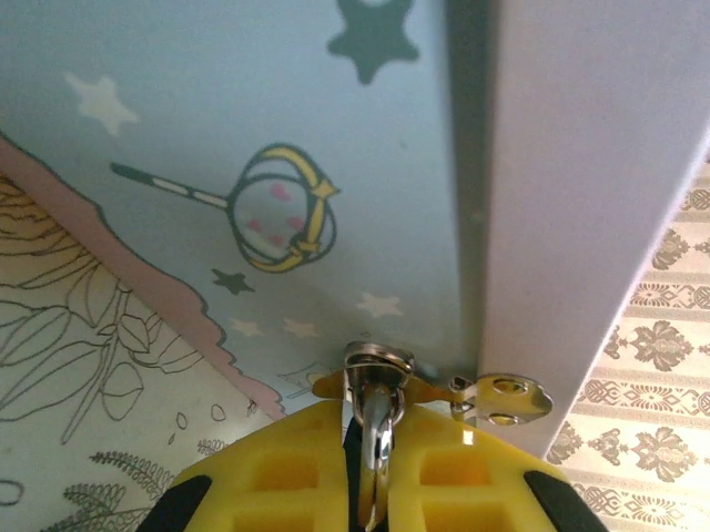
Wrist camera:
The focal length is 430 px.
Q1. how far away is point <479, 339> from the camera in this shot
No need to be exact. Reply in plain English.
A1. The camera is separated from point <479, 339> by 62 mm.

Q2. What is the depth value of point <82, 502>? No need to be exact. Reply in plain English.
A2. The z-distance from the camera to point <82, 502> is 68 mm.

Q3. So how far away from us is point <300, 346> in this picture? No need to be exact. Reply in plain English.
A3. The range from the camera to point <300, 346> is 77 mm.

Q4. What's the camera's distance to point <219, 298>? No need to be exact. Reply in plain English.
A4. The camera sees point <219, 298> at a depth of 68 mm.

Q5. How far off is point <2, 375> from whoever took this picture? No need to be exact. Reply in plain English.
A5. The depth of point <2, 375> is 56 mm.

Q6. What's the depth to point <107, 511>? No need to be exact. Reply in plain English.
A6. The estimated depth of point <107, 511> from the camera is 73 mm.

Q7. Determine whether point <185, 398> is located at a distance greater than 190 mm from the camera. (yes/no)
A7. no

